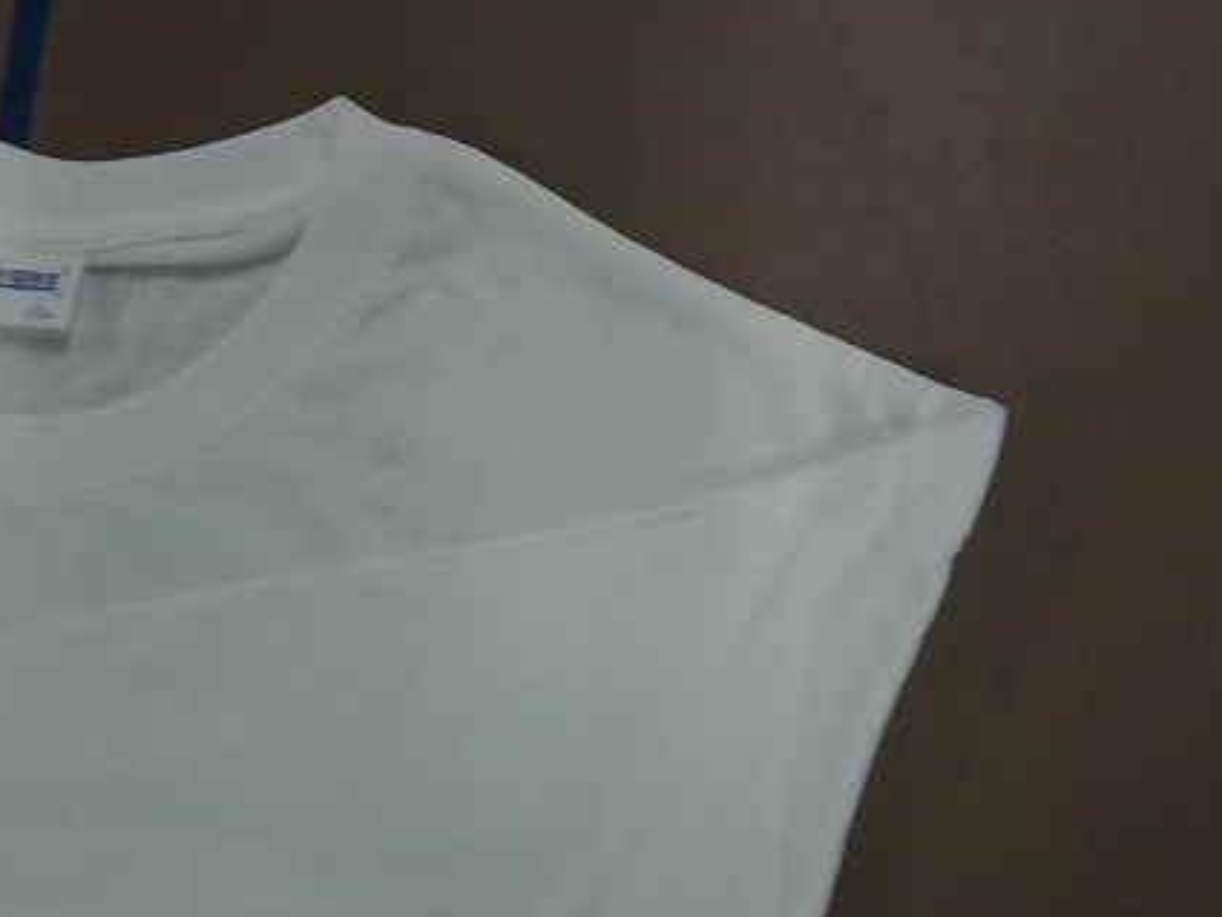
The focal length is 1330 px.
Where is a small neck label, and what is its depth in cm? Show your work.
Location: (21, 286)
Opposite edges: (20, 330), (28, 253)
Apparent size = sqrt((28 - 20)^2 + (330 - 253)^2) = 77 px
True size ≈ 2.2 cm
Distance = focal length * true size / apparent size = 1330 * 2.2 / 77 = 38.0 cm
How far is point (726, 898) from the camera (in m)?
0.352
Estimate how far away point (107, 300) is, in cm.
37.4
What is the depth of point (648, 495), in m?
0.364
